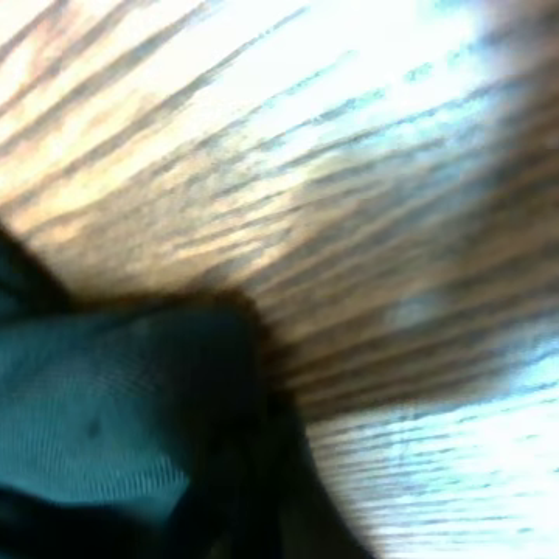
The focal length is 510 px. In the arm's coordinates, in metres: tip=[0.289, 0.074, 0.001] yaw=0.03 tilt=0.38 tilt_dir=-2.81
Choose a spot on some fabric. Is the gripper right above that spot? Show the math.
Fabric: at (3, 426)
Where the gripper would land: (273, 423)
Error right in the image ≈ -0.059 m
Error up in the image ≈ -0.009 m
Image right, in the arm's axes = (cos(yaw), sin(yaw)) = (cos(0.03), sin(0.03)) = (1.000, 0.030)
Image up, in the arm's axes = (-sin(yaw), cos(yaw)) = (-0.030, 1.000)
Move = error right * image right + error up * image up = -0.059 * (1.000, 0.030) + (-0.009) * (-0.030, 1.000) = (-0.059, -0.011) m
Target = tip + move = (0.289, 0.074) + (-0.059, -0.011) = (0.230, 0.063) m
Length of the move = sqrt((-0.059)^2 + (-0.011)^2) = 0.060 m
Lined up (within 0.02 m)? 0.060 >= 0.02, so no
